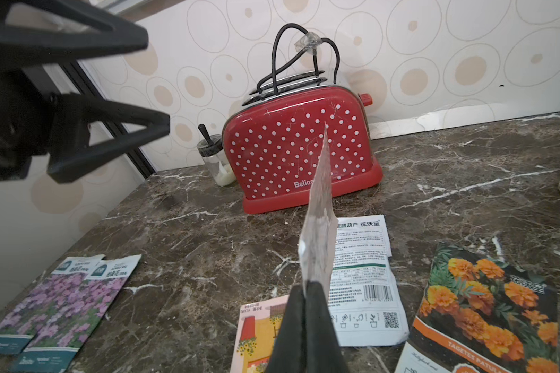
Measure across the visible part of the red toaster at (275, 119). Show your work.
Real size ≈ 26.5 cm
Edges: (222, 133), (368, 95)
Apparent size = √((368 − 222)² + (133 − 95)²) = 151 px
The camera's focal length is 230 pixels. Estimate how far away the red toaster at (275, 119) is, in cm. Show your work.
Distance = focal length × real size / apparent size = 230 × 26.5 / 151 = 40.4 cm
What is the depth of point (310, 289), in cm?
8.6
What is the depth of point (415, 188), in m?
0.408
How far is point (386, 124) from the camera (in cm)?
60.0
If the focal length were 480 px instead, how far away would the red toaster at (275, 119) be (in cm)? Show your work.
Distance = focal length × real size / apparent size = 480 × 26.5 / 151 = 84.2 cm
